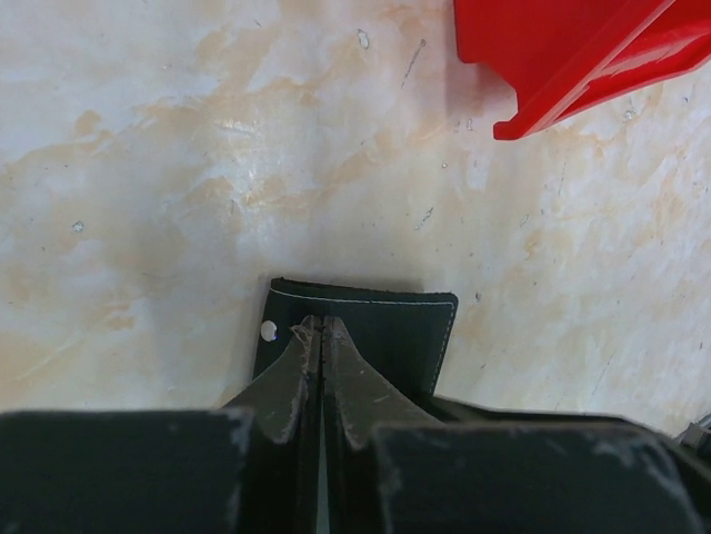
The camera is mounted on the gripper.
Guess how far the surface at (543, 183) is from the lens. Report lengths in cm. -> Around 22.6 centimeters.
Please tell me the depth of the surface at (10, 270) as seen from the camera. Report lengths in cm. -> Around 11.2 centimeters.
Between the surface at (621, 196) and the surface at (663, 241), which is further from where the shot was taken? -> The surface at (663, 241).
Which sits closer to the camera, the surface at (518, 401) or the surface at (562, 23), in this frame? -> The surface at (562, 23).
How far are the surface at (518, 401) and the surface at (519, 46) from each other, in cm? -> Around 18.4 centimeters.
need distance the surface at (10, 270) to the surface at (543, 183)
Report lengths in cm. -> Around 20.9 centimeters.
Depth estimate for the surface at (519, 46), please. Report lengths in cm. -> Around 15.1 centimeters.
